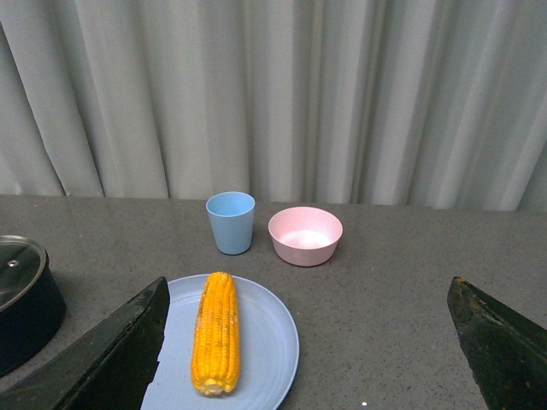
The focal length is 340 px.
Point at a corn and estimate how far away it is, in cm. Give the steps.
Location: (215, 331)
Edges: (194, 333), (239, 333)
Size in pixels = 239 - 194 = 45 px
Actual size ≈ 4.9 cm
Depth = focal length * actual size / size in pixels = 340 * 4.9 / 45 = 37.0 cm
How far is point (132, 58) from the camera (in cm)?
58.5
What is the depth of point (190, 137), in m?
0.66
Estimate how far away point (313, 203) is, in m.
0.72
